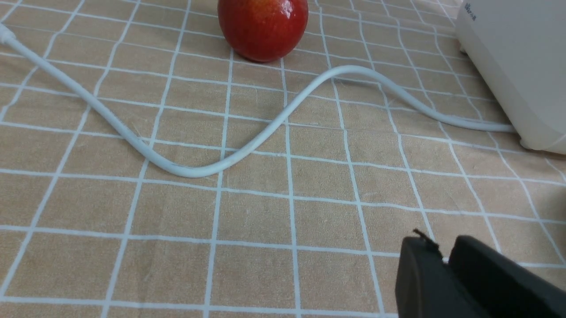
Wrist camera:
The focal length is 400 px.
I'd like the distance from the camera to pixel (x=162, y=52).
About 0.315 metres.
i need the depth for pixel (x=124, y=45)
About 0.307 metres.
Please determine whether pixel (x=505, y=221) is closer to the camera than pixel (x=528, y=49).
Yes.
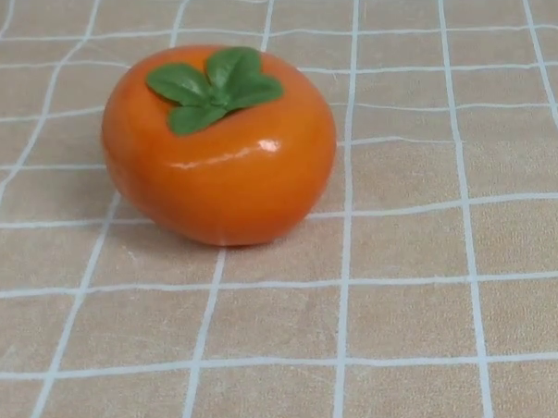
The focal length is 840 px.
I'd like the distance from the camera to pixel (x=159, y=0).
About 0.509 metres.
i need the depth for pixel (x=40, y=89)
About 0.439 metres.
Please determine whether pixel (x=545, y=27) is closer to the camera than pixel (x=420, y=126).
No.
